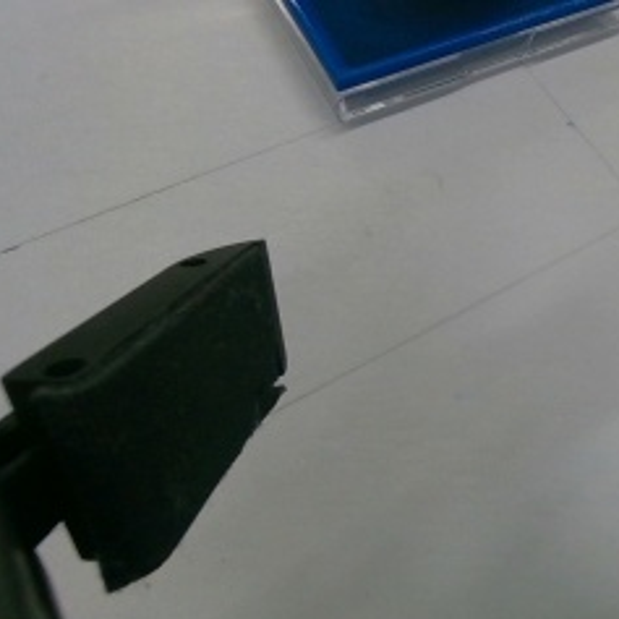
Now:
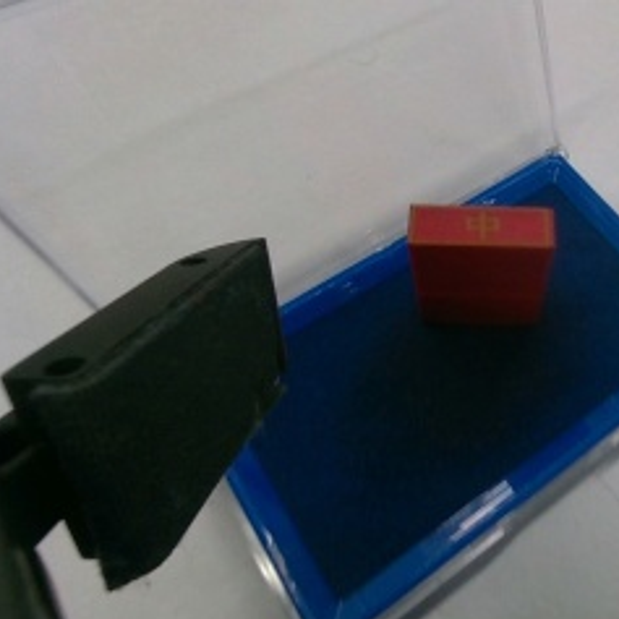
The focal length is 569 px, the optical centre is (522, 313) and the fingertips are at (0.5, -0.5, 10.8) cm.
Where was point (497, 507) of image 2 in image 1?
[455, 44]
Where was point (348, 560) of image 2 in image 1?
[357, 50]
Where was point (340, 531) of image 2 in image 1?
[354, 38]
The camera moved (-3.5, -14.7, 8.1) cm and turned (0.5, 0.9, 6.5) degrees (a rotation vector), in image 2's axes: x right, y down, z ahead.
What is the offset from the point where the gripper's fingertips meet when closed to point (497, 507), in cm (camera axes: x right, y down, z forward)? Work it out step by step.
In image 1: (455, 44)
Lens distortion: small
Without the rotation = (455, 44) rotated by (-0.5, -0.9, -6.5) degrees = (417, 59)
Parallax in y = 59 - 507 = -448 px
Pixels from centre = 59 - 313 = -254 px
Depth = (focal length × move down - pixels from centre × move ahead) / parallax = (569 × (-14.7) - (-254) × 8.1) / (-448) = (-8364.3 - (-2057.4)) / (-448) = -6306.9 / (-448) = 14.1 cm
Right of the camera = (x - centre x) × depth / focal length = (497 - 522) × 14.1 / 569 = -0.6 cm
Down from the camera = (y - centre y) × depth / focal length = (507 - 313) × 14.1 / 569 = 4.8 cm
From the fingertips = (right, down, depth) - fingertips = (-0.6, 4.8, 14.1) - (0.5, -0.5, 10.8) = (-1.1, 5.3, 3.3) cm
Would the fingertips close on that exact spot? no
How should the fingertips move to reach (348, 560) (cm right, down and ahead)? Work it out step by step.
In image 1: (357, 50)
Lens distortion: small
Without the rotation = (357, 50) rotated by (-0.5, -0.9, -6.5) degrees = (319, 76)
Parallax in y = 76 - 560 = -484 px
Pixels from centre = 76 - 313 = -237 px
Depth = (focal length × move down - pixels from centre × move ahead) / parallax = (569 × (-14.7) - (-237) × 8.1) / (-484) = (-8364.3 - (-1919.7)) / (-484) = -6444.6 / (-484) = 13.3 cm
Right of the camera = (x - centre x) × depth / focal length = (348 - 522) × 13.3 / 569 = -4.1 cm
Down from the camera = (y - centre y) × depth / focal length = (560 - 313) × 13.3 / 569 = 5.8 cm
From the fingertips = (right, down, depth) - fingertips = (-4.1, 5.8, 13.3) - (0.5, -0.5, 10.8) = (-4.6, 6.3, 2.5) cm
Would the fingertips close on that exact spot? no
